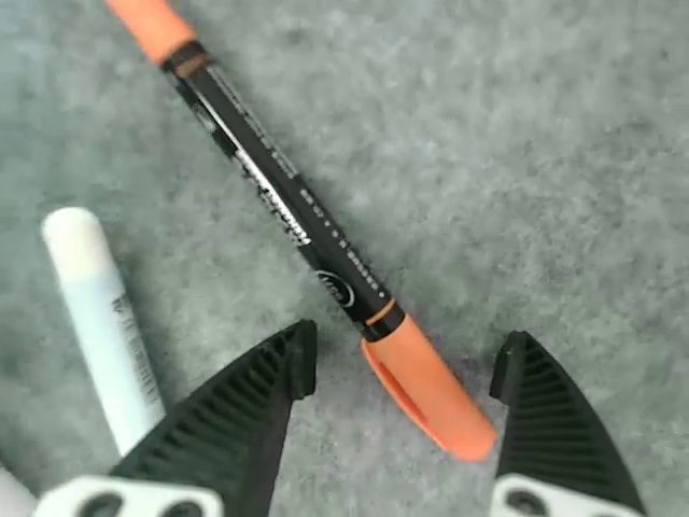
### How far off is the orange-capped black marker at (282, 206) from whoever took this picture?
0.105 m

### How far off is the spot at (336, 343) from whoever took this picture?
0.121 m

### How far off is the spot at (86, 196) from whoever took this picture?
0.112 m

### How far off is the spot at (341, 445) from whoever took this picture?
0.127 m

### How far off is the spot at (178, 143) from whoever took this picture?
0.110 m

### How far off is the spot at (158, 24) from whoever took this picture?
0.097 m

